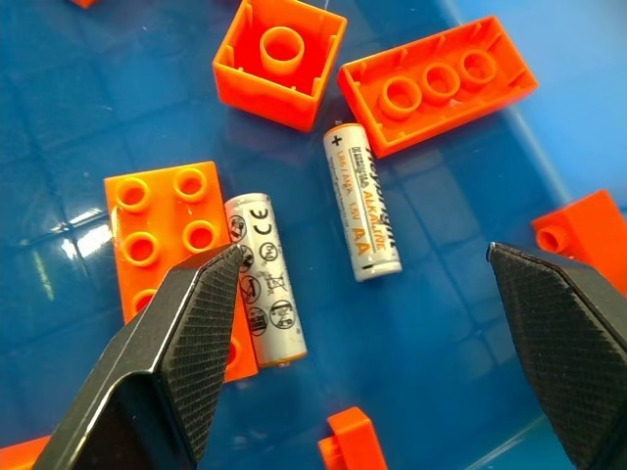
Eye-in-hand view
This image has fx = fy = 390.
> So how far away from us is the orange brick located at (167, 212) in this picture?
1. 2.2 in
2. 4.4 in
2
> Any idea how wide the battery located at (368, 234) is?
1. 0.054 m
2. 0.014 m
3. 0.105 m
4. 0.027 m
2
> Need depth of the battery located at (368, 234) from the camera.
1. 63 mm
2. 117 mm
2
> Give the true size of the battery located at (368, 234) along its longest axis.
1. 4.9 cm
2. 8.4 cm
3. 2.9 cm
1
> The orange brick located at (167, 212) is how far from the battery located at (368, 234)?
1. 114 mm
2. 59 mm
2
